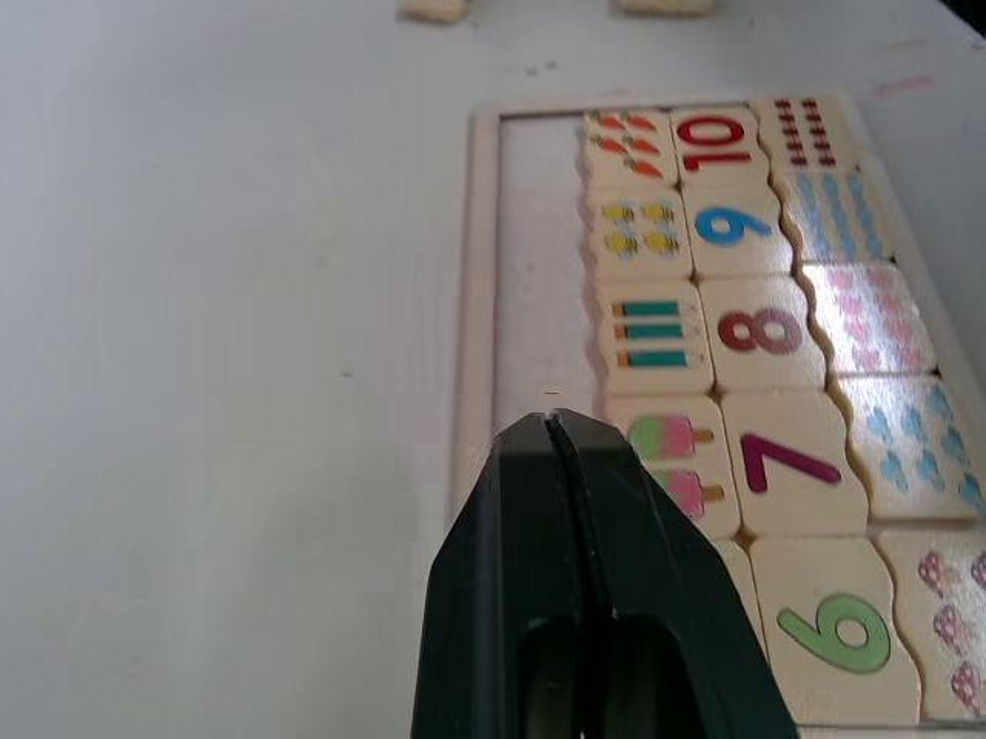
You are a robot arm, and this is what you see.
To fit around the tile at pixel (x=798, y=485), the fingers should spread 2.7 cm.
